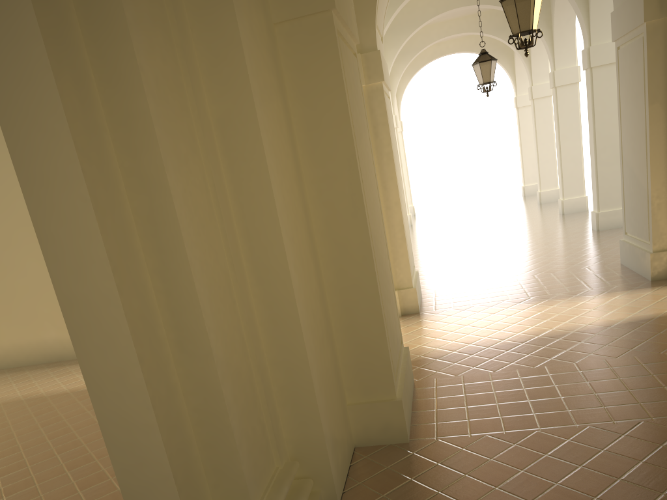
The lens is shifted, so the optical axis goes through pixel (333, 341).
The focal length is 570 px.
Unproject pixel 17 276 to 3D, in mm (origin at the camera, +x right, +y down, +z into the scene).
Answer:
(-5785, -1185, 10456)

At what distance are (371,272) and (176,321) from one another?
6.56ft

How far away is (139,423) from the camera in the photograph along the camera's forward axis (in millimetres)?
3116

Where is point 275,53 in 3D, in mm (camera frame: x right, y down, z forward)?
(-433, -2134, 4235)

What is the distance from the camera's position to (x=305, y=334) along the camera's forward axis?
4065 millimetres

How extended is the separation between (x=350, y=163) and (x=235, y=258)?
1419 mm

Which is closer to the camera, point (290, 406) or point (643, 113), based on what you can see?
point (290, 406)

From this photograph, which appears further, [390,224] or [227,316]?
[390,224]

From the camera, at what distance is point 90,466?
596cm

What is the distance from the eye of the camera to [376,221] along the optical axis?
5.30 metres

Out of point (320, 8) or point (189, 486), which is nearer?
point (189, 486)

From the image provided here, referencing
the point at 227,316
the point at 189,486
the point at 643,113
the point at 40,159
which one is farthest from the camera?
the point at 643,113

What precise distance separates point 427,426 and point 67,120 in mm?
3934

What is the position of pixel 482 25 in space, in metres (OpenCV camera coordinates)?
(5.04, -10.63, 19.23)

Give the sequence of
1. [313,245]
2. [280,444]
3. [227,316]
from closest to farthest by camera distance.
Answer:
[227,316] < [280,444] < [313,245]

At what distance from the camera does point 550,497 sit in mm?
4009

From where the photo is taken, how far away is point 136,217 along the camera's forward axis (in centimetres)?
312

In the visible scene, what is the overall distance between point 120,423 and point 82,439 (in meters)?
4.10

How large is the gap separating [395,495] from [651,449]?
77.7 inches

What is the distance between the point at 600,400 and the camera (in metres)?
5.26

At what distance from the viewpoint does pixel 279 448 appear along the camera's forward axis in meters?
4.11

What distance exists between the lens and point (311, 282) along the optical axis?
14.5ft

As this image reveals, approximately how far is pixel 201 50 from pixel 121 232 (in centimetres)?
137
